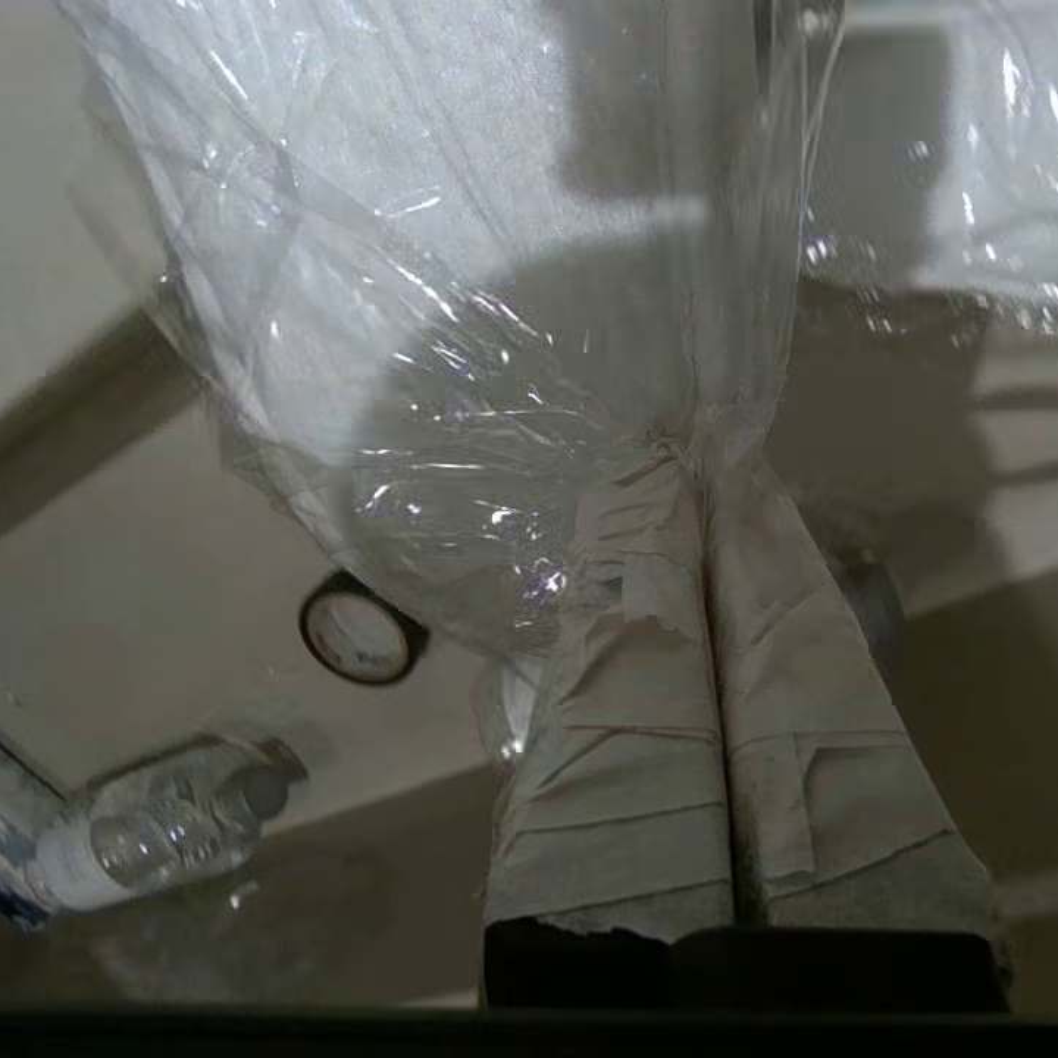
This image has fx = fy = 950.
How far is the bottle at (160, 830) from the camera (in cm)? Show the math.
Real span: about 7.5 cm
Edge pixels: (139, 766), (178, 883)
Span in the image = sqrt((178 - 139)^2 + (883 - 766)^2) = 123 px
Distance = focal length * real span / span in the image = 950 * 7.5 / 123 = 57.9 cm
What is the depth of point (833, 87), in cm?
28.4
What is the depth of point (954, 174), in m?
0.291
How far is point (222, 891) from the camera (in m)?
0.609
